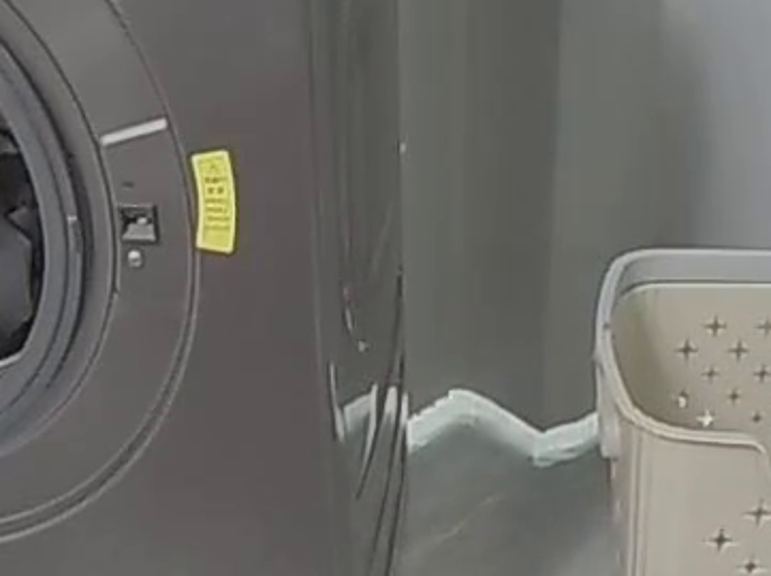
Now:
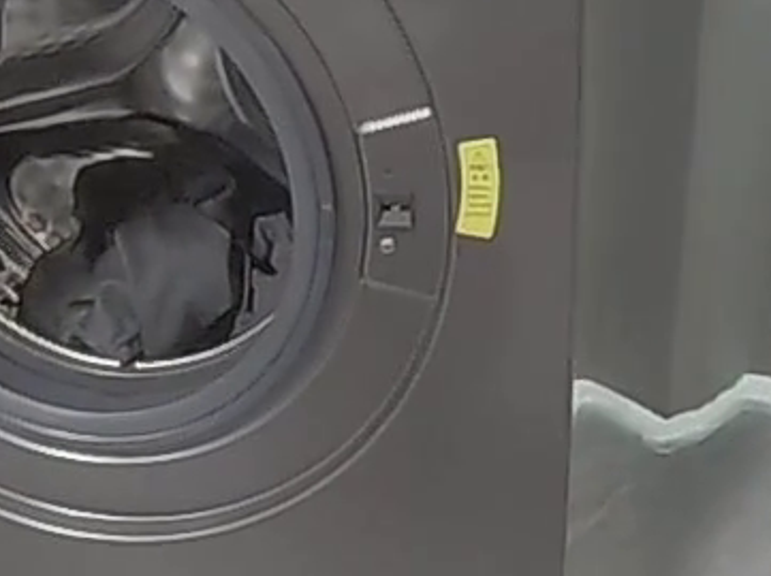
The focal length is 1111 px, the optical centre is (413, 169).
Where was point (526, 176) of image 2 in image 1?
[258, 189]
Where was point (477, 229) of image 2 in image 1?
[216, 243]
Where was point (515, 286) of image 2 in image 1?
[259, 300]
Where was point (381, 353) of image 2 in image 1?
[139, 366]
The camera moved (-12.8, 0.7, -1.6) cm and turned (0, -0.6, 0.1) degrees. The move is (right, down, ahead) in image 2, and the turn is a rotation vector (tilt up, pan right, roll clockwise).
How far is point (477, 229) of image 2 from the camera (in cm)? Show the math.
Same point in image 1: (216, 243)
Lens distortion: small
Without the rotation = (216, 243) rotated by (0, 0.6, -0.1) degrees = (228, 243)
Parallax in x = 228 - 477 = -249 px
Pixels from centre = 228 - 413 = -185 px
Depth = (focal length × move right - pixels from centre × move ahead) / parallax = (1111 × (-12.8) - (-185) × (-1.6)) / (-249) = (-14220.8 - 296) / (-249) = -14516.8 / (-249) = 58.3 cm
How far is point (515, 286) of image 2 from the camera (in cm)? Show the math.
Same point in image 1: (259, 300)
Lens distortion: small
Without the rotation = (259, 300) rotated by (0, 0.6, -0.1) degrees = (271, 300)
Parallax in x = 271 - 515 = -244 px
Pixels from centre = 271 - 413 = -142 px
Depth = (focal length × move right - pixels from centre × move ahead) / parallax = (1111 × (-12.8) - (-142) × (-1.6)) / (-244) = (-14220.8 - 227.2) / (-244) = -14448 / (-244) = 59.2 cm
